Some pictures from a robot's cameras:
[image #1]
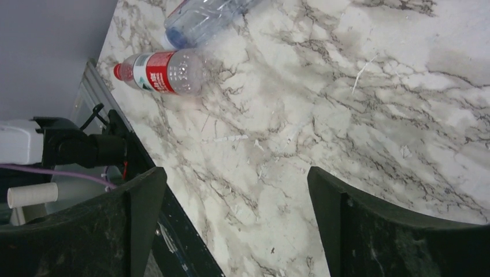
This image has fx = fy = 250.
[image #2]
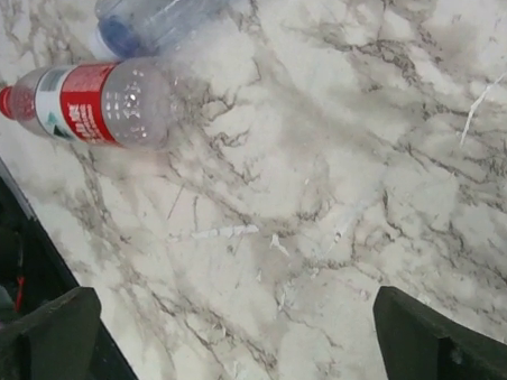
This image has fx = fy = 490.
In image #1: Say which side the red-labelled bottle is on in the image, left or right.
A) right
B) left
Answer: B
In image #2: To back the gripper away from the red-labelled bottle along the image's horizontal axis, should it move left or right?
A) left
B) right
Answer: B
